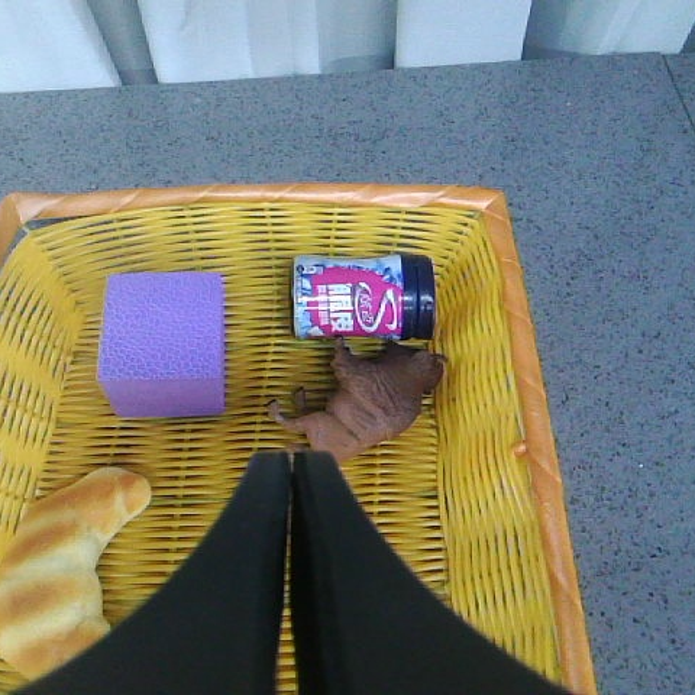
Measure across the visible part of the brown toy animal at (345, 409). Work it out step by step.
True size ≈ 7.7 cm
Endpoints: (310, 443), (410, 347)
Size in pixels = √((410 − 310)² + (443 − 347)²) = 139 px
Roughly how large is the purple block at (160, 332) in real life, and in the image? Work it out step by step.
True size ≈ 7.7 cm
Endpoints: (160, 272), (160, 416)
Size in pixels = 416 − 272 = 144 px
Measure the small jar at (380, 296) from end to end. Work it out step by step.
True size ≈ 7.7 cm
Endpoints: (293, 296), (435, 296)
Size in pixels = 435 − 293 = 142 px
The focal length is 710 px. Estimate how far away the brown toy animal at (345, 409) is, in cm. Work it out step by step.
Depth = focal length × true size ÷ size in pixels = 710 × 7.7 ÷ 139 = 39.3 cm
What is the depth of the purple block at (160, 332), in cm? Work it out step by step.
Depth = focal length × true size ÷ size in pixels = 710 × 7.7 ÷ 144 = 38.0 cm
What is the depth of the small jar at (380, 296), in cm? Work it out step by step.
Depth = focal length × true size ÷ size in pixels = 710 × 7.7 ÷ 142 = 38.5 cm
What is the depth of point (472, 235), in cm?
40.5
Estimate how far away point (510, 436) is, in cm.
33.8
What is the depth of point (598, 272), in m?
0.445
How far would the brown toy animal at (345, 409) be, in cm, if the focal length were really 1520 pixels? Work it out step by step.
Depth = focal length × true size ÷ size in pixels = 1520 × 7.7 ÷ 139 = 84.2 cm
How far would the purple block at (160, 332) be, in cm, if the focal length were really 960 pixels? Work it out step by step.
Depth = focal length × true size ÷ size in pixels = 960 × 7.7 ÷ 144 = 51.3 cm
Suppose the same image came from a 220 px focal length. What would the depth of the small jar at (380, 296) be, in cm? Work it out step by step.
Depth = focal length × true size ÷ size in pixels = 220 × 7.7 ÷ 142 = 11.9 cm
